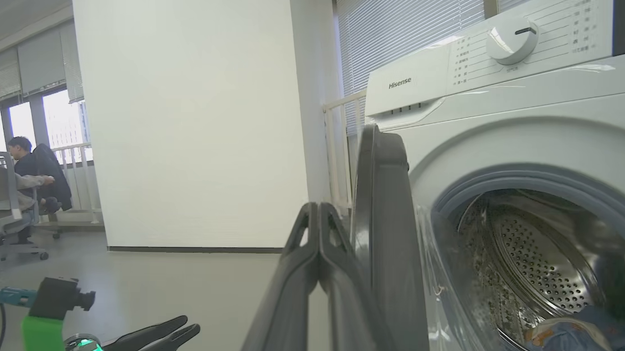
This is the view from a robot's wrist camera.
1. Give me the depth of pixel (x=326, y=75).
approximately 1.9 m
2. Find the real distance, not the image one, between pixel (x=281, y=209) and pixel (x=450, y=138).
approximately 1.4 m
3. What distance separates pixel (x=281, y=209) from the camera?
approximately 1.8 m
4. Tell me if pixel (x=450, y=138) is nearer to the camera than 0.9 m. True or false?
true
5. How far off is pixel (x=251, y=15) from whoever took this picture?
approximately 1.6 m
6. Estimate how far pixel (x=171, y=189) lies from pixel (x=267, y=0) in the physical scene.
approximately 1.4 m
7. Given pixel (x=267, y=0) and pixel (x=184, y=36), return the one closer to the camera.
pixel (x=267, y=0)
